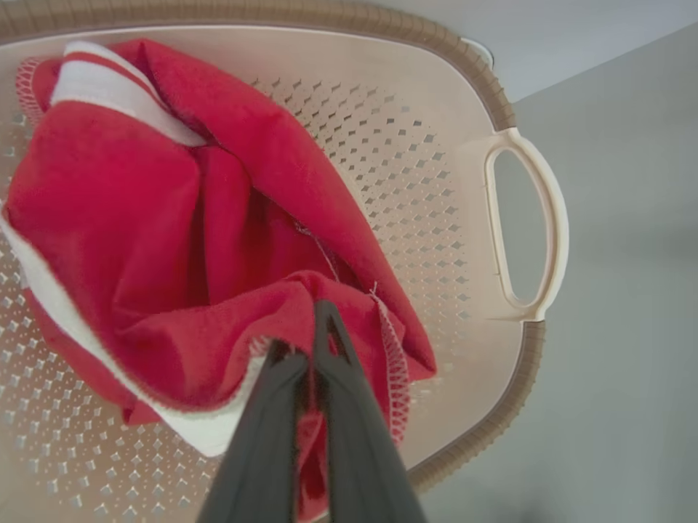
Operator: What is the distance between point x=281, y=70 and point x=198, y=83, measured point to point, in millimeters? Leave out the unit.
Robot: 50
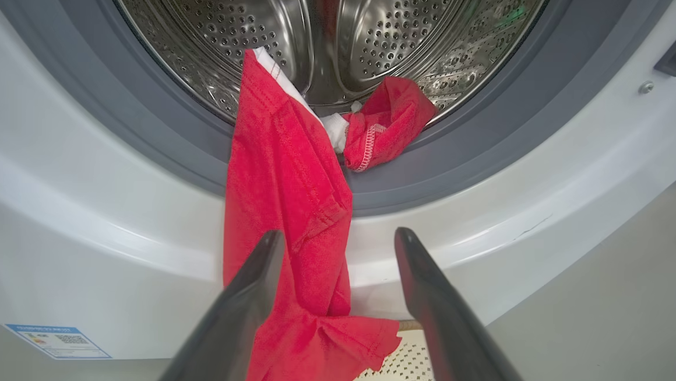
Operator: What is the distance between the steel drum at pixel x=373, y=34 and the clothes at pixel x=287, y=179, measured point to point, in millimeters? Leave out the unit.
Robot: 425
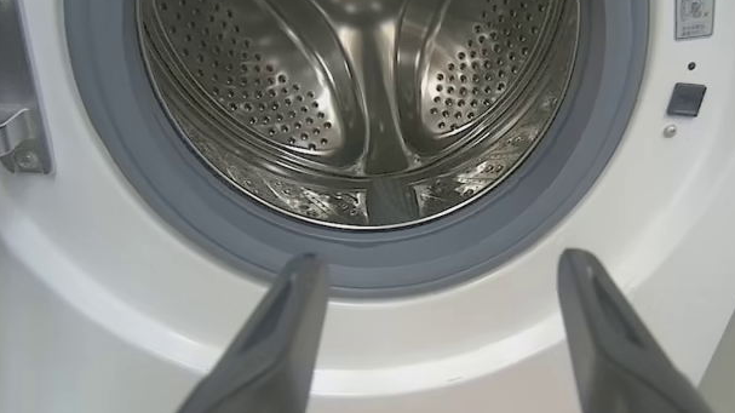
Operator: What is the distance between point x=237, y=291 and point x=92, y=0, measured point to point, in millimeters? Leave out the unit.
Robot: 202
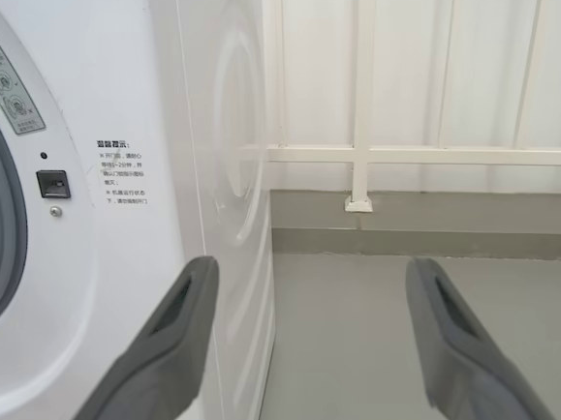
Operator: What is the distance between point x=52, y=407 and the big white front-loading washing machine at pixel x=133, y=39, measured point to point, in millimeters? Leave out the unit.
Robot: 346
